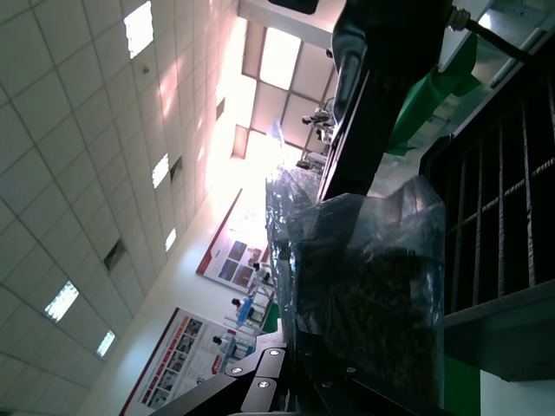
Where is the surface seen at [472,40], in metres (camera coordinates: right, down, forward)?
(0.850, -0.718, 1.452)

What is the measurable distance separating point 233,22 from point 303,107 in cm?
267.9

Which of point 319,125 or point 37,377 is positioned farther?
point 319,125

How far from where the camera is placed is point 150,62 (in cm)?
486.2

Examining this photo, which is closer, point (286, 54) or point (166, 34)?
point (166, 34)

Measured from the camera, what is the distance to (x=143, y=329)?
7773 millimetres

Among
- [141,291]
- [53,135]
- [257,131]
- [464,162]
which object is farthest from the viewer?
[257,131]

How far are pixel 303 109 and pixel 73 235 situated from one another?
6185mm

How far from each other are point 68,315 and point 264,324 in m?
3.418

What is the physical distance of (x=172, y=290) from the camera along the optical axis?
829.1 cm

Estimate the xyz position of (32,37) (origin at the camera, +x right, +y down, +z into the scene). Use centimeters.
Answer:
(-217.7, -151.6, 301.8)

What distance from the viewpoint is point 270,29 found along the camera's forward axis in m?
7.732

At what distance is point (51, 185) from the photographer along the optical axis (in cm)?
392.3

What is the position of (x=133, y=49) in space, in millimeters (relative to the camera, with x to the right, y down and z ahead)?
(-1841, -2044, 4397)

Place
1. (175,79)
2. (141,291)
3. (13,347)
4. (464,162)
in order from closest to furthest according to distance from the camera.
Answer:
(464,162), (13,347), (175,79), (141,291)

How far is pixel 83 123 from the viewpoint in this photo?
13.228ft

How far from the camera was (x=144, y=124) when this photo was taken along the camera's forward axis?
17.479 feet

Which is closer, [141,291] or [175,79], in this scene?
[175,79]

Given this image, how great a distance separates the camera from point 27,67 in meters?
3.079

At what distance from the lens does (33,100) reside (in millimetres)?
3267

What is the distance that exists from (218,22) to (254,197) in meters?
4.686

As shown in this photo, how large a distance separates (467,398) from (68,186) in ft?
15.207

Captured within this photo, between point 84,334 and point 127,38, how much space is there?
4.988 meters
